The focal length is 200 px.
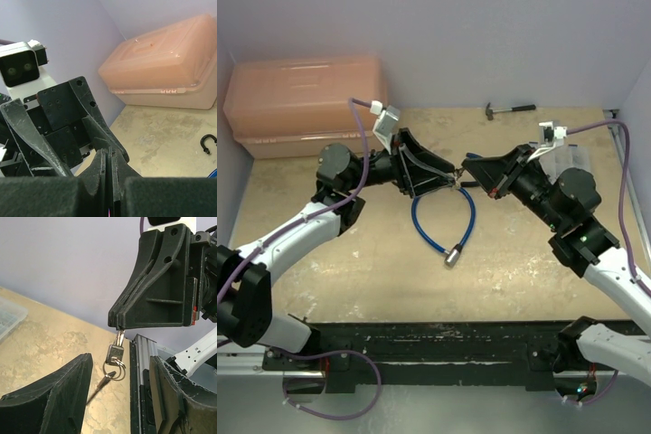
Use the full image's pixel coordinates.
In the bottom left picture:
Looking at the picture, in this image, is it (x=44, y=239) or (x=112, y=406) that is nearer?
(x=112, y=406)

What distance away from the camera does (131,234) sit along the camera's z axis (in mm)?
615

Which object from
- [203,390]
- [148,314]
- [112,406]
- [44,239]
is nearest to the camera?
[203,390]

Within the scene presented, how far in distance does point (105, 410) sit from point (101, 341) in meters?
0.27

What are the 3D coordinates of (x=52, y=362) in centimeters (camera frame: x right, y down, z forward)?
(-15.3, 10.1, 55.7)

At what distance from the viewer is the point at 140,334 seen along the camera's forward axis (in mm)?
842

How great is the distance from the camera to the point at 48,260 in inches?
27.40

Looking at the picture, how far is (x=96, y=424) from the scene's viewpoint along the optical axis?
468 millimetres

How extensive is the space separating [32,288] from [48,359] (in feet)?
1.09

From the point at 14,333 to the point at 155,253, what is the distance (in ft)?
1.64

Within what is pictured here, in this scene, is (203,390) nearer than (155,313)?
Yes

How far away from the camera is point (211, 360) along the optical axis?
877 mm

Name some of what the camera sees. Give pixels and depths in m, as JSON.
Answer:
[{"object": "key", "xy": [115, 351], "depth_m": 0.150}]

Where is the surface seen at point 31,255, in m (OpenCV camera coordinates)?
(-0.261, -0.239, 0.693)

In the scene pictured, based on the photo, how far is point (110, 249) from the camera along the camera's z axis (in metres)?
0.65

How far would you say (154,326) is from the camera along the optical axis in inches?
6.79

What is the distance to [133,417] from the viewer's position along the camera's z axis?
1.713 feet

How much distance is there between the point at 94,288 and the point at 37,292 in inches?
8.58
